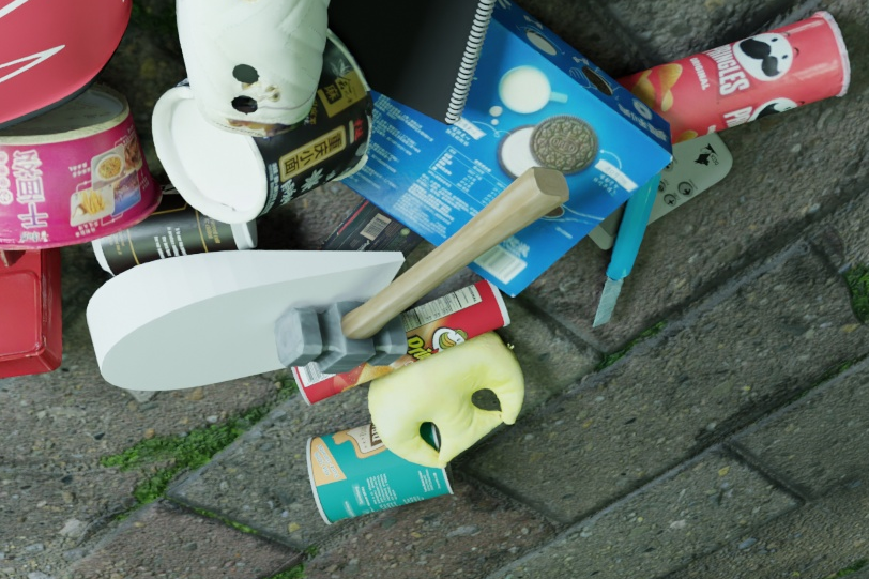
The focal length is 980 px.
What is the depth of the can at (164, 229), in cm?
84.2
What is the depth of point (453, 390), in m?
0.997
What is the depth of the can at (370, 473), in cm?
110.4
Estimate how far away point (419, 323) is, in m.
0.948
